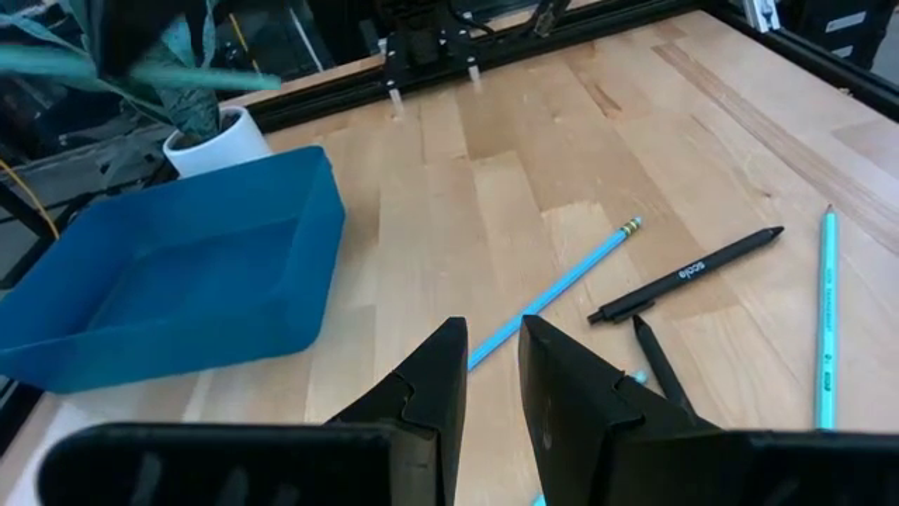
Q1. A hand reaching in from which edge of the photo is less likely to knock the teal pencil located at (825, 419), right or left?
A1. left

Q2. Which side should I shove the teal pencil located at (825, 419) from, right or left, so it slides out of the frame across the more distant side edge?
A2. right

